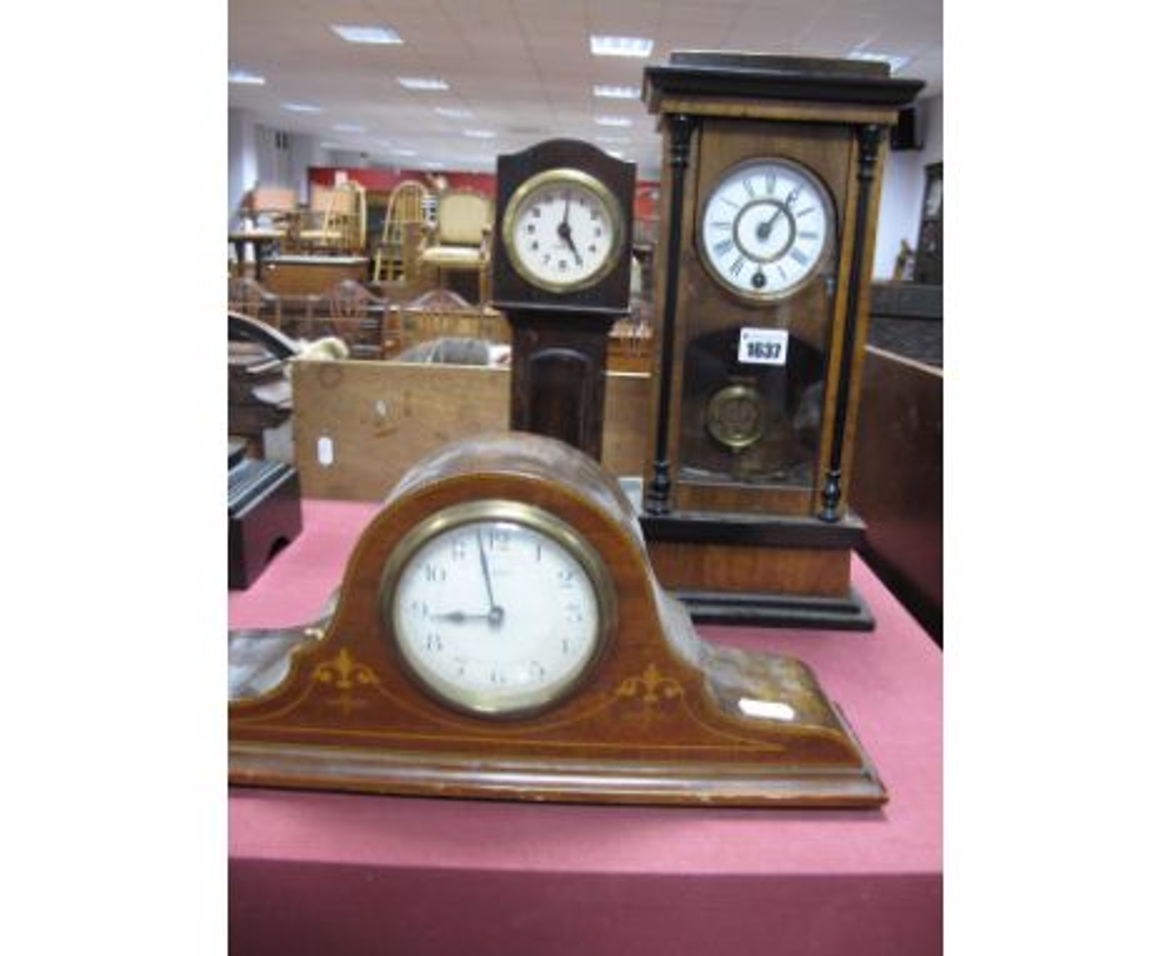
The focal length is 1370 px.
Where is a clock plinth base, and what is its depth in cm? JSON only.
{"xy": [554, 777], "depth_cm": 65.0}
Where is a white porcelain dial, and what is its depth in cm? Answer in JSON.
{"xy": [496, 609], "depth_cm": 63.1}
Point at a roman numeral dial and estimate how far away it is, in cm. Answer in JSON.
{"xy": [766, 228], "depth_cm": 82.7}
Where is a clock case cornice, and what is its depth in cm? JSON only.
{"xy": [776, 81], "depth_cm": 78.8}
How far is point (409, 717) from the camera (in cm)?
65.1
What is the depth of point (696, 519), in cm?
85.6
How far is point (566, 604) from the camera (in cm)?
63.3
